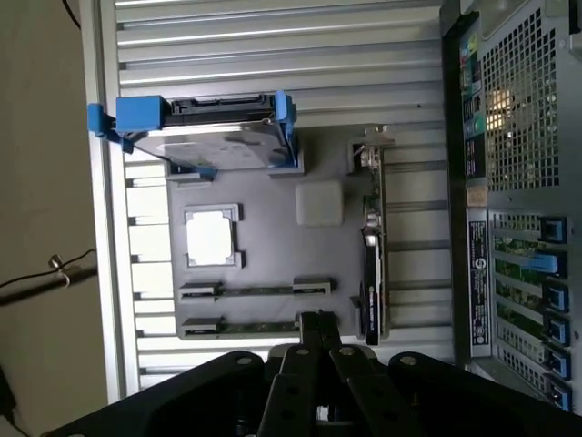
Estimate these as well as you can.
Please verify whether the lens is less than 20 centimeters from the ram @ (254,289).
no

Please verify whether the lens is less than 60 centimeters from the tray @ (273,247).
yes

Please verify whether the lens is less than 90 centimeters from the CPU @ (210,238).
yes

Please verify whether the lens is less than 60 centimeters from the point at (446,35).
yes

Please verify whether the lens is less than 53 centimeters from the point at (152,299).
yes

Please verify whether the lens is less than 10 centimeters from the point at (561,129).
no

